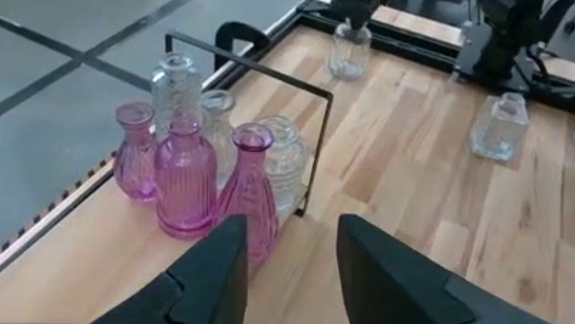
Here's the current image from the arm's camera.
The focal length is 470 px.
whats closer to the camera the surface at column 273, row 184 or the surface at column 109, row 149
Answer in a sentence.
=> Of the surface at column 273, row 184 and the surface at column 109, row 149, the camera is closer to the surface at column 273, row 184.
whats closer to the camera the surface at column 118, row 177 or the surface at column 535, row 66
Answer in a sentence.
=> Of the surface at column 118, row 177 and the surface at column 535, row 66, the camera is closer to the surface at column 118, row 177.
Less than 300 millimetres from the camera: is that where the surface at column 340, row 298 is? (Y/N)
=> N.
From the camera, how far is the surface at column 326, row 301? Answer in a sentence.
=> Relative to the camera, the surface at column 326, row 301 sits at a depth of 493 millimetres.
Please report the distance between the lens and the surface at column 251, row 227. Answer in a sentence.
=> The distance from the camera to the surface at column 251, row 227 is 436 millimetres.
